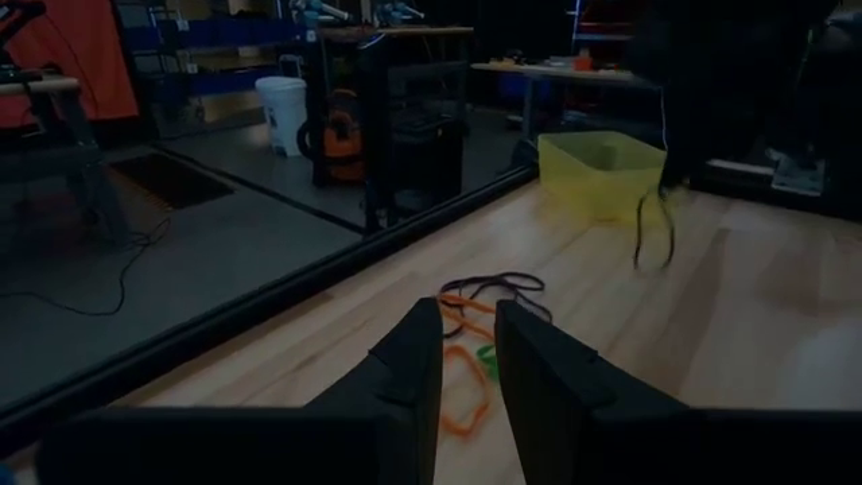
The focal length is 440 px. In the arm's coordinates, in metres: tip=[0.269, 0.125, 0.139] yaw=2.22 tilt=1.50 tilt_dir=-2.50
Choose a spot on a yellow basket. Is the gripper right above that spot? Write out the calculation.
Yellow basket: pixel (587, 186)
Spot straight below the gripper: below the image
Gap right in the image ≈ 0.171 m
Gap up in the image ≈ 0.404 m
Image right, in the arm's axes = (cos(yaw), sin(yaw)) = (cos(2.22), sin(2.22)) = (-0.605, 0.797)
Image up, in the arm's axes = (-sin(yaw), cos(yaw)) = (-0.797, -0.605)
Move = gap right × image right + gap up × image up = 0.171 × (-0.605, 0.797) + 0.404 × (-0.797, -0.605) = (-0.425, -0.108) m
Goal = tip + move = (0.269, 0.125) + (-0.425, -0.108) = (-0.156, 0.017) m
Distance to move = √((-0.425)² + (-0.108)²) = 0.439 m
Lined up (within 0.02 m)? 0.439 ≥ 0.02, so no
